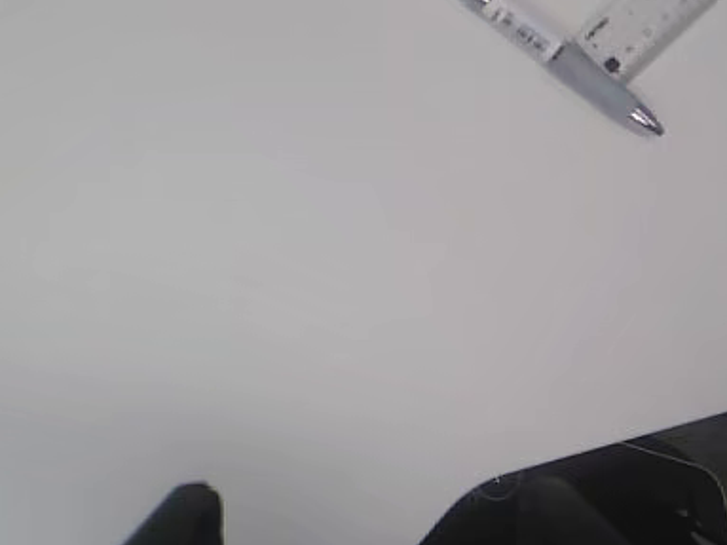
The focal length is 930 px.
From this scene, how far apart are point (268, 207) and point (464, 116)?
0.088 meters

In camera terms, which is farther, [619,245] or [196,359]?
[619,245]

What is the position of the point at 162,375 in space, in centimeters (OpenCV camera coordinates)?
(-7.6, 3.9, 34.9)

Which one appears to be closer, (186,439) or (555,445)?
(186,439)

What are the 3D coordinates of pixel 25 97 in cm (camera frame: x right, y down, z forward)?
(-12.5, -6.5, 34.9)

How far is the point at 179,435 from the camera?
348 mm

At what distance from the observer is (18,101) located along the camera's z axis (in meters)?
0.348

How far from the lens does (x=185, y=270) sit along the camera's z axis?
13.93 inches

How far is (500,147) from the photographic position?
0.381 meters

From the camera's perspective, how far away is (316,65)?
37.0cm

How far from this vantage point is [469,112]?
38.0 centimetres

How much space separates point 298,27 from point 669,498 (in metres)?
0.989

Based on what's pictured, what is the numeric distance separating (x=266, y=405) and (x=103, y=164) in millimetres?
110

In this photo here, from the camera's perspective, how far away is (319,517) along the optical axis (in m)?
0.355

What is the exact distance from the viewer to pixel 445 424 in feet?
1.204

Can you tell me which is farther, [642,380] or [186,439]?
[642,380]

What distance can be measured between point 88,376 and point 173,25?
0.450 feet

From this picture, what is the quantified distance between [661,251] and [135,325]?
0.704 ft

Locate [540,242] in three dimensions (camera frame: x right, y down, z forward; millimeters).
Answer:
(72, -12, 381)

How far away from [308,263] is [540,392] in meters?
0.107

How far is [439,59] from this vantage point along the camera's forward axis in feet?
1.245
